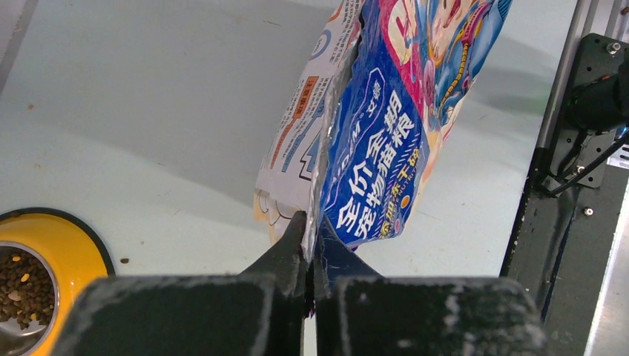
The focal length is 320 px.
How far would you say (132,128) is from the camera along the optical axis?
0.423 meters

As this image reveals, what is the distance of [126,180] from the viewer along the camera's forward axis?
1.372 feet

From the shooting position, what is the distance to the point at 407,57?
172 millimetres

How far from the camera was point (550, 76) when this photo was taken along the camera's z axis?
430 millimetres

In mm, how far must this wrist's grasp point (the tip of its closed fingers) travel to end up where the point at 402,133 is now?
90

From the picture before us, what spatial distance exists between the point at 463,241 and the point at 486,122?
16.1cm

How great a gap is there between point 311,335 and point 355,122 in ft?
0.322

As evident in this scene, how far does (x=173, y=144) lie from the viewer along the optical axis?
0.422 metres

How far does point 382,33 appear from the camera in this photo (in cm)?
14.6

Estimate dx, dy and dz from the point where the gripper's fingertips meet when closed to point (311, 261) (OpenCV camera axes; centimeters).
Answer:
(0.1, 0.6, -5.9)

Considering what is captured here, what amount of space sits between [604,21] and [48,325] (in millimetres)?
828

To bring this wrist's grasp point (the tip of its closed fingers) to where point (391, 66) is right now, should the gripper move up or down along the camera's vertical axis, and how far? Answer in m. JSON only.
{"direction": "up", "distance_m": 0.075}

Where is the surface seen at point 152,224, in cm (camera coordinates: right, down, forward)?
(-21.5, 6.0, 41.4)

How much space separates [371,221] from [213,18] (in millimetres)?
382

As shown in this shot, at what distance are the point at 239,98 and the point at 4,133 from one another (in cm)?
31.7

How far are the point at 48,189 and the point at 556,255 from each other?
26.47 inches

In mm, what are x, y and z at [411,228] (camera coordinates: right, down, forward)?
(123, 64, 415)

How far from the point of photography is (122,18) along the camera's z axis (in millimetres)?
434

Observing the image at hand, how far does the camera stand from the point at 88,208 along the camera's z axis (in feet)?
1.365

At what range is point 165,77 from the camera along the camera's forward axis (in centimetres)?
42.8

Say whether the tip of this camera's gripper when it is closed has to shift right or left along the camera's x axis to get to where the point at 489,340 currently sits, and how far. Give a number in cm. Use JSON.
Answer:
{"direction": "right", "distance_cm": 1.9}

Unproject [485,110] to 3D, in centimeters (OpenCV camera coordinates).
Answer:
(22.7, -9.2, 42.6)
